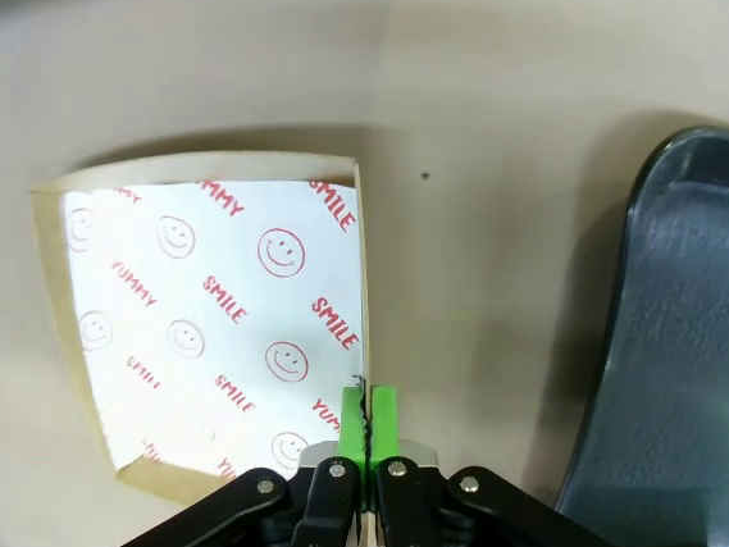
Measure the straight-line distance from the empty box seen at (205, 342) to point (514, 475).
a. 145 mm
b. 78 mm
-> a
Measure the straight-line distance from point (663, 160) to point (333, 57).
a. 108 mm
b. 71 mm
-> a
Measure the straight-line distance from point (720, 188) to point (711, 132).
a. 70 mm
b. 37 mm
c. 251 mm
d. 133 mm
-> b
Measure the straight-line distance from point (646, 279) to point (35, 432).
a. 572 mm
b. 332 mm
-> b
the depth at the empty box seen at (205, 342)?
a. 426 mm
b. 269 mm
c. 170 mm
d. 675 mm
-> c
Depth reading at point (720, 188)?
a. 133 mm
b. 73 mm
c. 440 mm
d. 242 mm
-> a
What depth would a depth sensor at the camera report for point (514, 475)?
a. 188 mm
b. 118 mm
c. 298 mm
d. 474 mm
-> a
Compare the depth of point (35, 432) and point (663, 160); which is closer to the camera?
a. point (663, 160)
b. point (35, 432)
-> a
